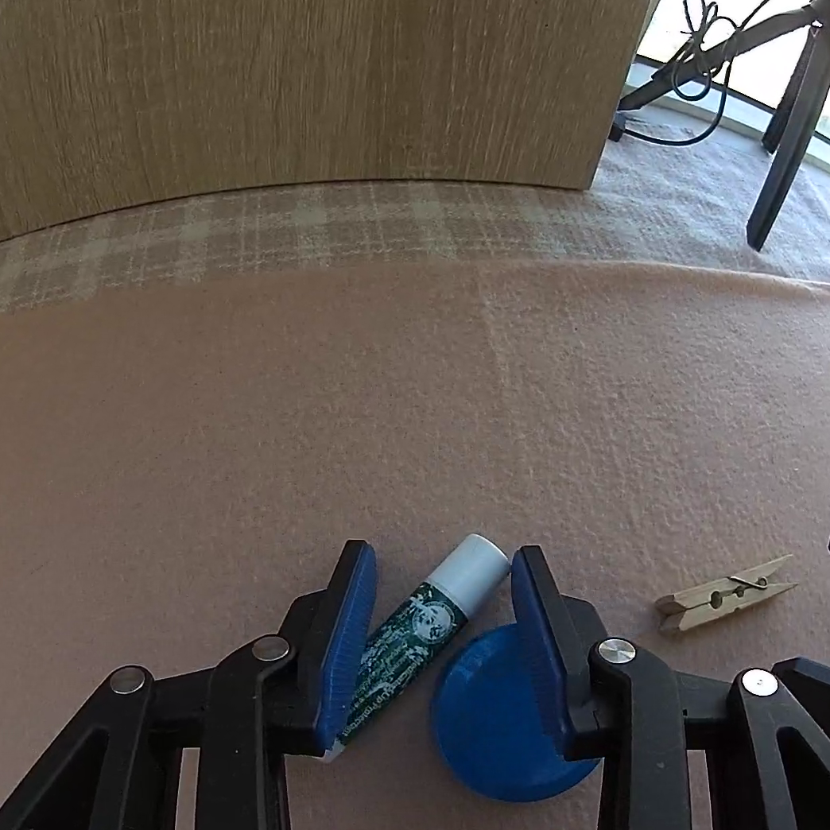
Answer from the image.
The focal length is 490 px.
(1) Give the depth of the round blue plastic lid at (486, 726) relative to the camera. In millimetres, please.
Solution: 97mm
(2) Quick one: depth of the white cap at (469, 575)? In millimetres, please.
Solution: 115mm
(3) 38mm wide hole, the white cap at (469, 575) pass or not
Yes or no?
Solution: yes
